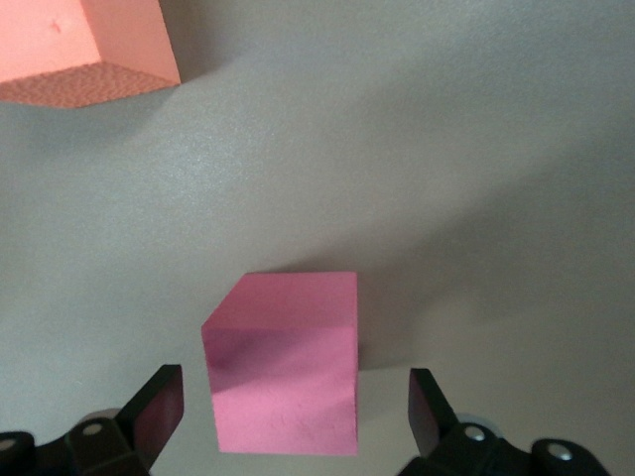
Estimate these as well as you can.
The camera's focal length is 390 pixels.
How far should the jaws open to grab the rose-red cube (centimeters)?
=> 6.0 cm.
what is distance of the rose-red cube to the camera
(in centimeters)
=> 15.1 cm.
